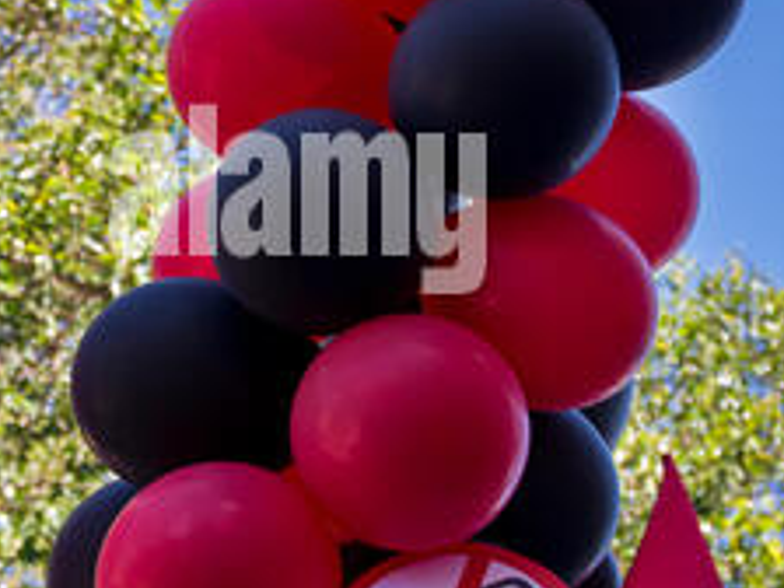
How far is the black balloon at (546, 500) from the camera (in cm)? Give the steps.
Edges: (583, 414), (522, 556)
Actual size ≈ 25.2 cm
Apparent size = √((583 - 522)² + (556 - 414)²) = 155 px
Focal length ≈ 1440 px
Distance from the camera = focal length × actual size / apparent size = 1440 × 25.2 / 155 = 234.1 cm
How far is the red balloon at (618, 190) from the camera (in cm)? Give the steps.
Edges: (590, 158), (690, 234)
Actual size ≈ 24.0 cm
Apparent size = √((690 - 590)² + (234 - 158)²) = 126 px
Distance from the camera = focal length × actual size / apparent size = 1440 × 24.0 / 126 = 274.3 cm
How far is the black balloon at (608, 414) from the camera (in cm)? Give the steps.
Edges: (581, 412), (633, 380)
Actual size ≈ 11.9 cm
Apparent size = √((633 - 581)² + (412 - 380)²) = 61 px
Distance from the camera = focal length × actual size / apparent size = 1440 × 11.9 / 61 = 280.9 cm
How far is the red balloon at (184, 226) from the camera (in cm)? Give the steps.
Edges: (208, 173), (211, 280)
Actual size ≈ 19.3 cm
Apparent size = √((211 - 208)² + (280 - 173)²) = 107 px
Distance from the camera = focal length × actual size / apparent size = 1440 × 19.3 / 107 = 259.7 cm
